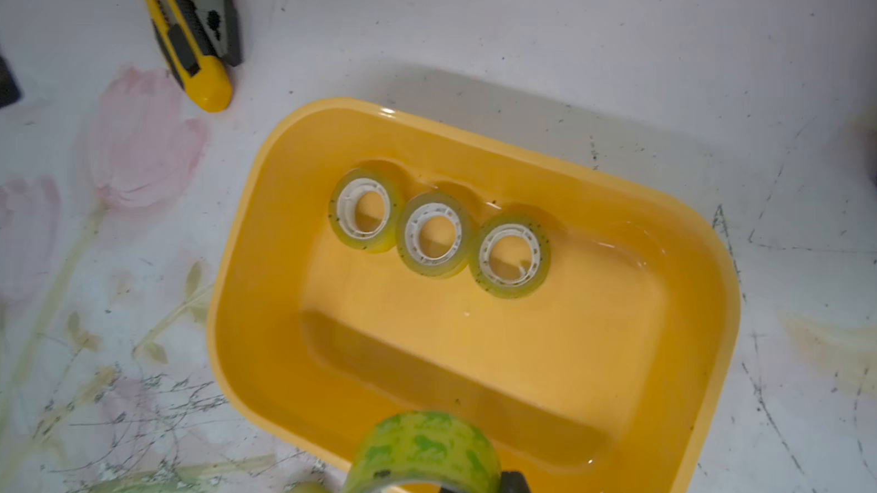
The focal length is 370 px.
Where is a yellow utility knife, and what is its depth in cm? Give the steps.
Position in the image: (198, 69)
Endpoints: (157, 41), (199, 21)
Size in pixels = √((199 - 157)² + (41 - 21)²) = 47 px
True size ≈ 3.4 cm
Depth = focal length × true size / size in pixels = 370 × 3.4 / 47 = 26.8 cm
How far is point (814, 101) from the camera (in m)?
0.214
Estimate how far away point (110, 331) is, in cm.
28.9
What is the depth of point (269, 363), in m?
0.221
